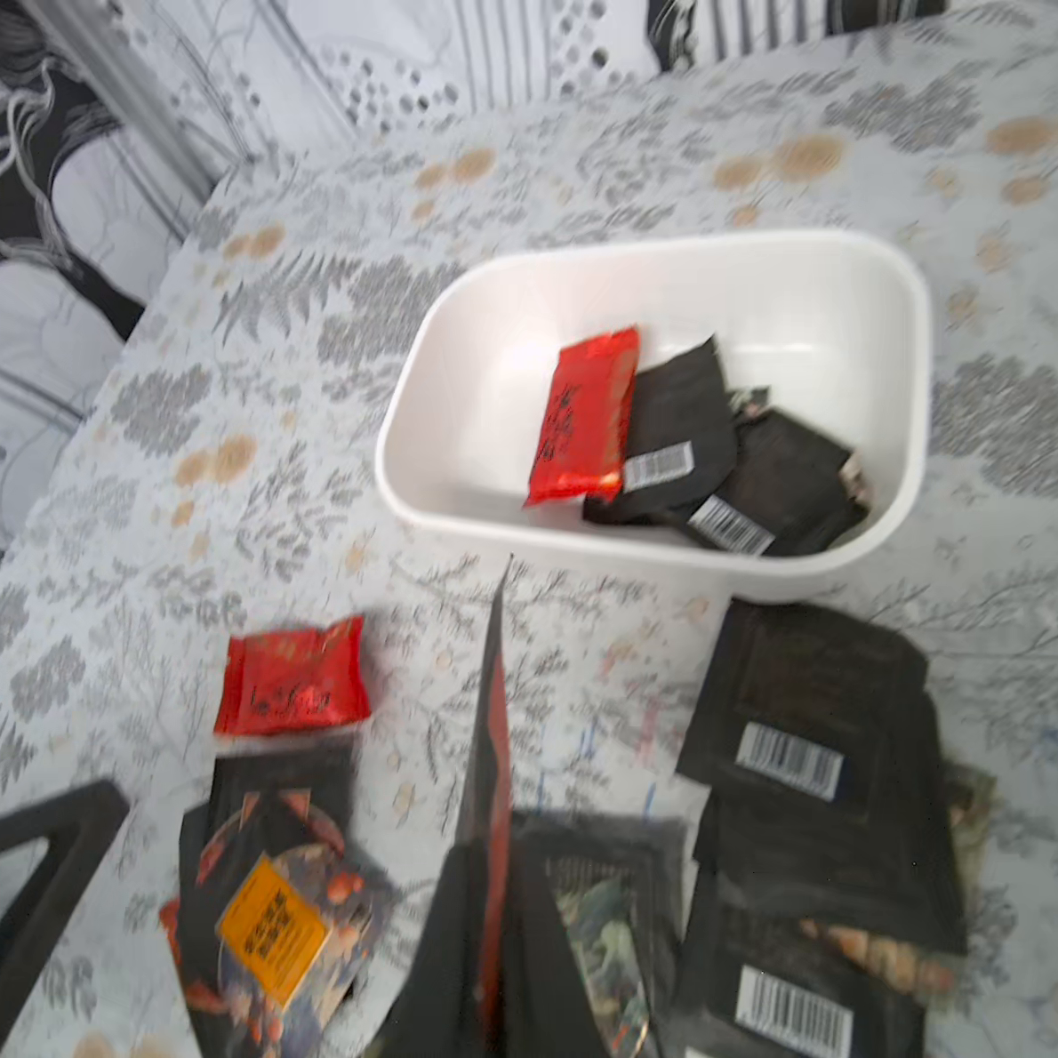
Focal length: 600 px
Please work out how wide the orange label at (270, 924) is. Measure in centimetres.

4.9 centimetres.

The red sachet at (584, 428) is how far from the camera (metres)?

0.328 metres.

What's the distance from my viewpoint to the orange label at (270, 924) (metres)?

0.280 metres.

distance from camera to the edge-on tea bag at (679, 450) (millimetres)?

306 millimetres.

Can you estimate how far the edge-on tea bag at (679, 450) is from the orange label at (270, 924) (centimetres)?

29.1 centimetres.

